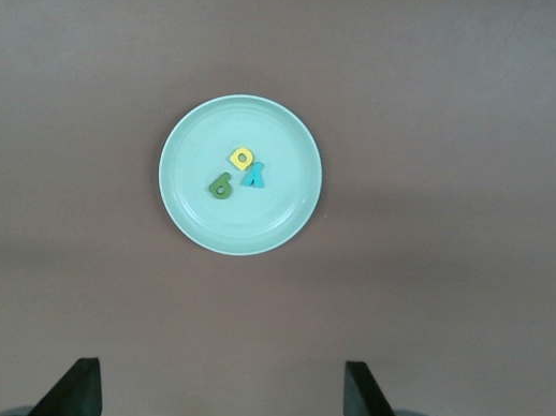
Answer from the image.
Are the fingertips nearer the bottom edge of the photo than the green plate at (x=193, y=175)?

Yes.

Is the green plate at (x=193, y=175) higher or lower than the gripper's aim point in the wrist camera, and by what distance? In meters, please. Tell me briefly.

About 0.073 m up.

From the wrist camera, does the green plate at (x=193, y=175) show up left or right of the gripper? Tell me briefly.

Pretty sure it's left.

